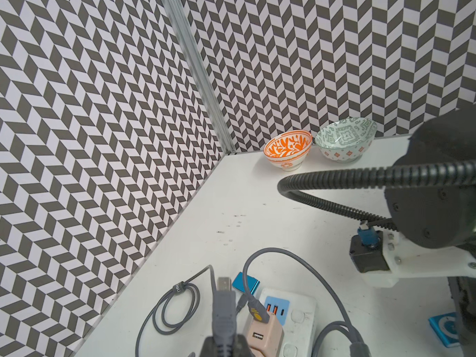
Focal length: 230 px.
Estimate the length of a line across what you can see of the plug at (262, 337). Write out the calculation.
Real size ~ 4.3 cm
Edges: (247, 333), (280, 342)
Size in pixels = sqrt((280 - 247)**2 + (342 - 333)**2) = 34 px
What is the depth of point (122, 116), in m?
0.509
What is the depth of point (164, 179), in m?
0.607
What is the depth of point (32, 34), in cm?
38.2
